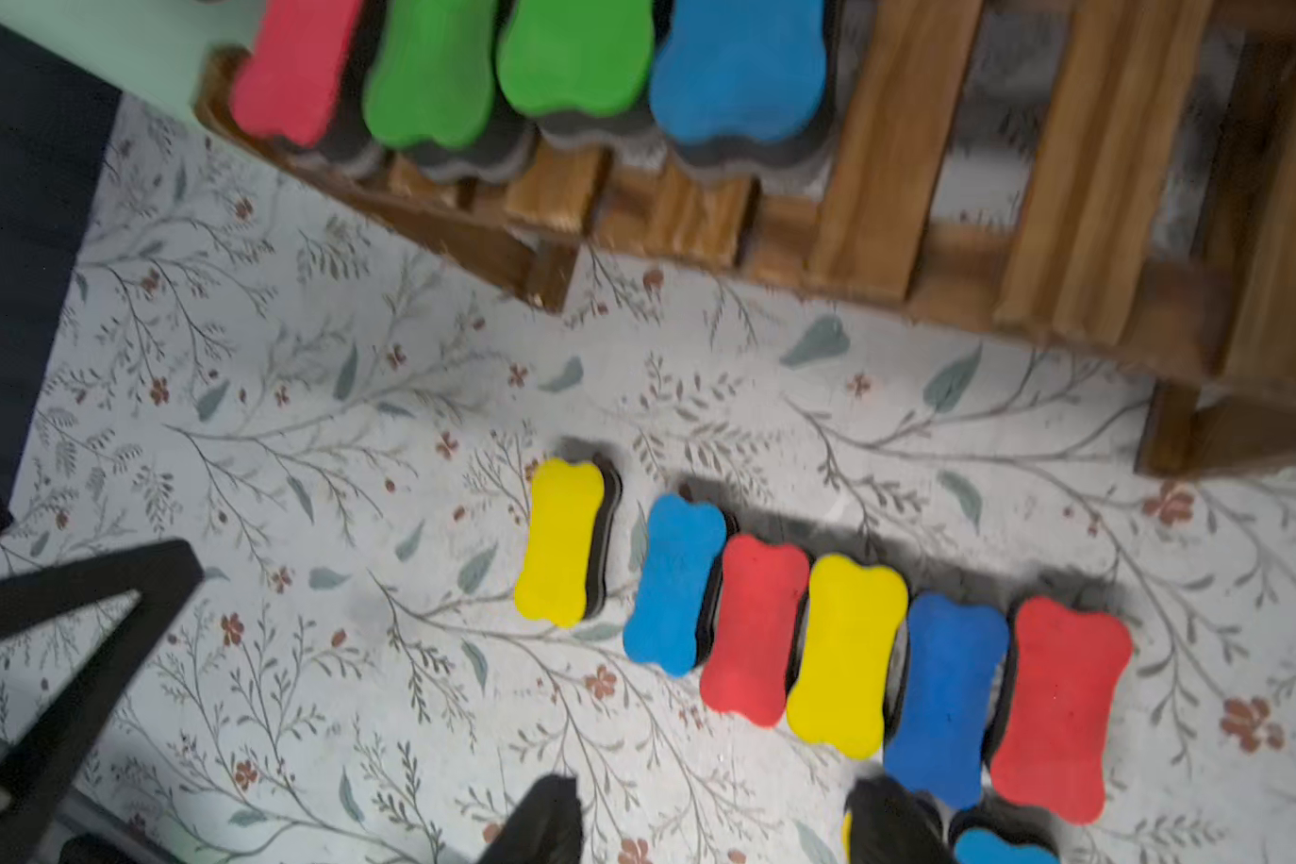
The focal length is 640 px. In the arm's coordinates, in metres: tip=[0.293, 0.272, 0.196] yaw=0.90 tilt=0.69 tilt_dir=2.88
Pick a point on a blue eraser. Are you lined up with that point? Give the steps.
Blue eraser: at (740, 16)
Spot straight below the gripper: (853, 652)
Gap right in the image ≈ -0.003 m
Gap up in the image ≈ 0.138 m
Image right, in the arm's axes = (cos(yaw), sin(yaw)) = (cos(0.90), sin(0.90)) = (0.622, 0.783)
Image up, in the arm's axes = (-sin(yaw), cos(yaw)) = (-0.783, 0.622)
Move = gap right × image right + gap up × image up = -0.003 × (0.622, 0.783) + 0.138 × (-0.783, 0.622) = (-0.110, 0.083) m
Target = tip + move = (0.293, 0.272) + (-0.110, 0.083) = (0.183, 0.355) m
Length of the move = √((-0.110)² + 0.083²) = 0.138 m
Lined up (within 0.02 m)? 0.138 ≥ 0.02, so no
